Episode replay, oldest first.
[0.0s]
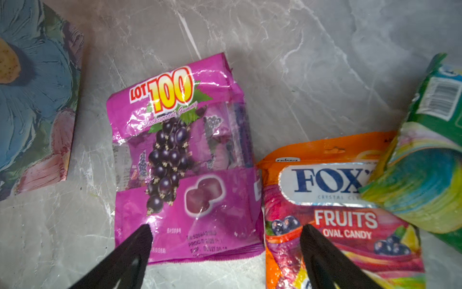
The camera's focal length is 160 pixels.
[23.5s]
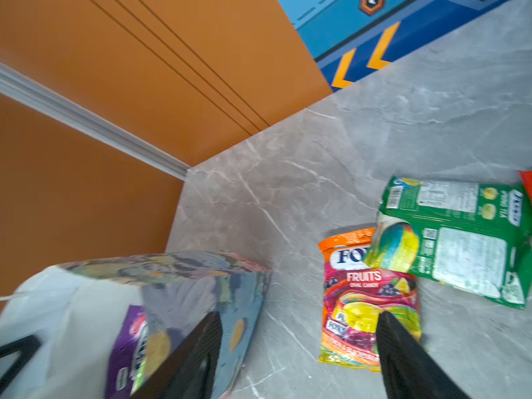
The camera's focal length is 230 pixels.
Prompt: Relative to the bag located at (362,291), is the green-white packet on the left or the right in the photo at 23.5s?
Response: Right.

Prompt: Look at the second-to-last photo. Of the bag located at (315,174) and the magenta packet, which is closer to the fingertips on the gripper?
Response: The magenta packet.

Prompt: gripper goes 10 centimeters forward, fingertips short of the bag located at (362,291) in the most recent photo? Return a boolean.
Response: True

